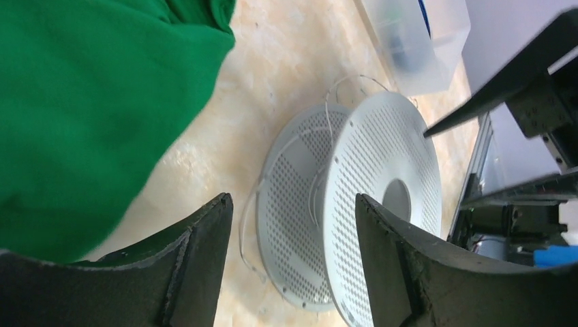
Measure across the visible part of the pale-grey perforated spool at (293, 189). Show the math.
Actual span: about 15.9 cm
Edge pixels: (292, 119), (296, 305)
Span in pixels = sqrt((296 - 292)^2 + (305 - 119)^2) = 186 px
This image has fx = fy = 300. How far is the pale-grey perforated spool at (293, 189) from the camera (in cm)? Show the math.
Distance from the camera = focal length * actual span / span in pixels = 300 * 15.9 / 186 = 25.6 cm
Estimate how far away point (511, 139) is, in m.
0.752
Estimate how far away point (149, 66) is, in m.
0.131
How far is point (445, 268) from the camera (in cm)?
6.1
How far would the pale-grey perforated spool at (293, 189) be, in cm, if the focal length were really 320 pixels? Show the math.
Distance from the camera = focal length * actual span / span in pixels = 320 * 15.9 / 186 = 27.4 cm
